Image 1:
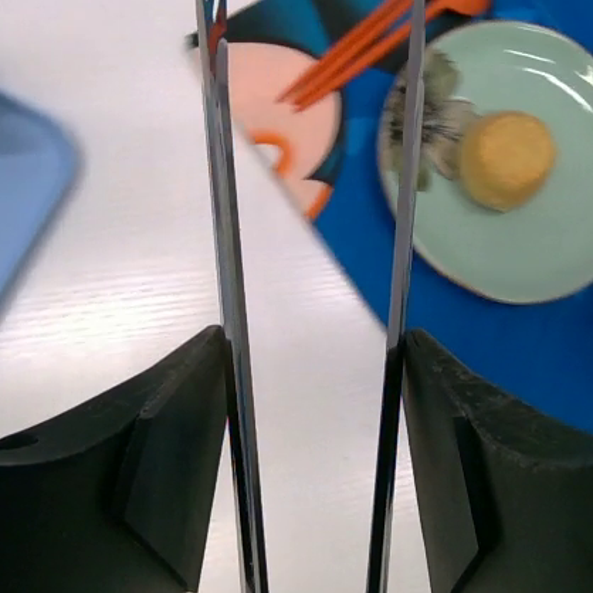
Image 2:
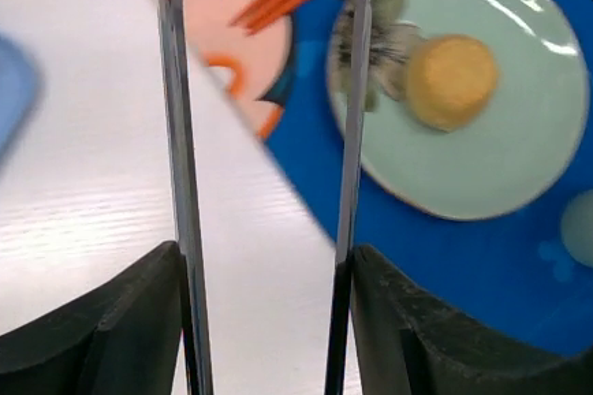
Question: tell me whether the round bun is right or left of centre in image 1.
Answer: Right.

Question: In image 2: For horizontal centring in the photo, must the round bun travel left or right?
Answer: Left.

